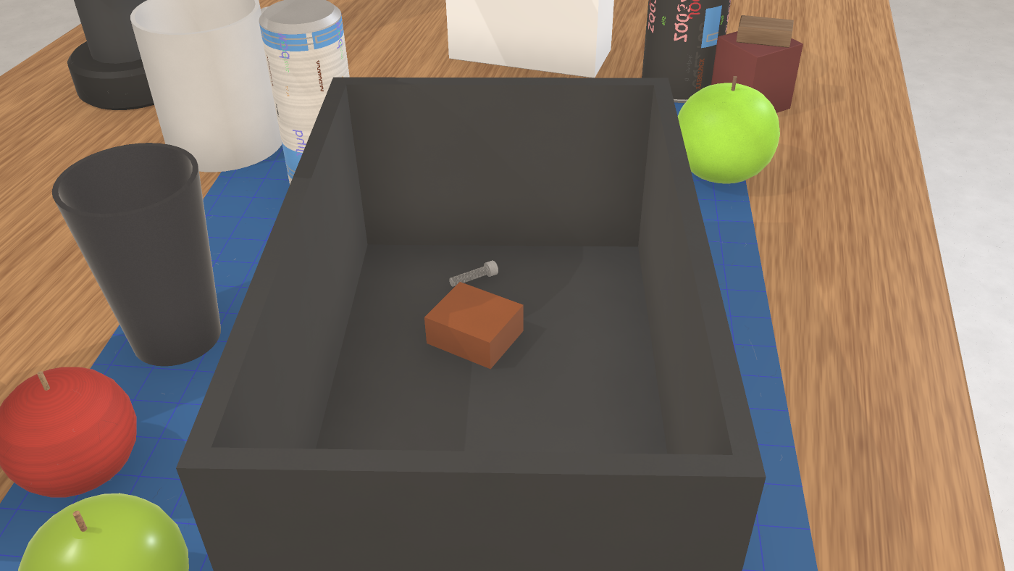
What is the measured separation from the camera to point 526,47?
81.1 centimetres

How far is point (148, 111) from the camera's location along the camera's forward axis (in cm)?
76.9

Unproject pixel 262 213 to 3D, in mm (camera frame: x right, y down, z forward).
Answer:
(-174, -51, 646)

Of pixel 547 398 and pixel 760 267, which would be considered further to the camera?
pixel 760 267

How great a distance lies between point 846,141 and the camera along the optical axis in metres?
0.716

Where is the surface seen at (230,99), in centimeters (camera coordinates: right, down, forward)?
(-20.1, -13.5, 66.0)

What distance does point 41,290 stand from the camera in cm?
58.1

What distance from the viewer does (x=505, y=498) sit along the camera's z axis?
0.315m

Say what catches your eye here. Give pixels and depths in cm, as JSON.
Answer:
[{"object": "block", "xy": [765, 31], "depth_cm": 71.3}, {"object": "mug", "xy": [209, 79], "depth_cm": 64.5}]

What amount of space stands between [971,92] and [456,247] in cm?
225.5

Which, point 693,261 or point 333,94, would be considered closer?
point 693,261

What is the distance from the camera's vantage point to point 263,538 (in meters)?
0.334

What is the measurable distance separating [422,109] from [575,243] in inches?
5.39

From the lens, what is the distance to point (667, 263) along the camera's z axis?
0.470m

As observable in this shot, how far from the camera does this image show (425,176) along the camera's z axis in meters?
0.575

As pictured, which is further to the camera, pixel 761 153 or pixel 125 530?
pixel 761 153

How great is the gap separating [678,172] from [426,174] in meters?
0.182

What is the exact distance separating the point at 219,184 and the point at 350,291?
18.8 cm
